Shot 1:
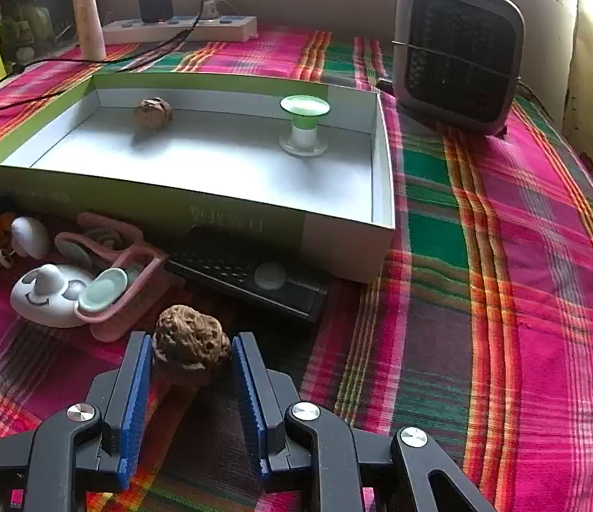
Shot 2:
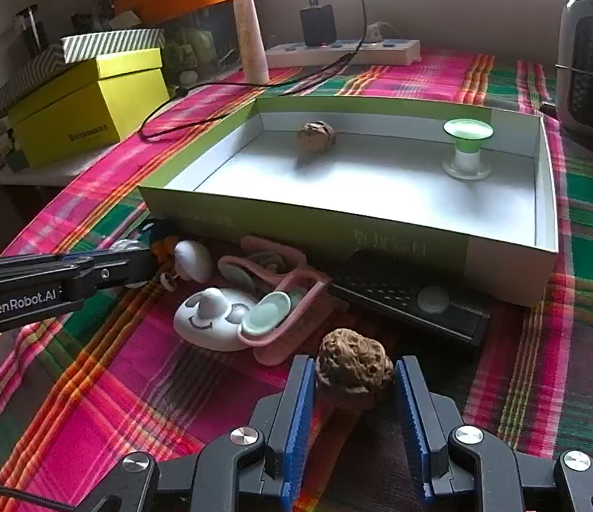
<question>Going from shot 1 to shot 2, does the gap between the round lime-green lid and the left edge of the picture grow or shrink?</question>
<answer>grow</answer>
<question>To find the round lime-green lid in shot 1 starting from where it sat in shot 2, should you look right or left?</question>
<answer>left</answer>
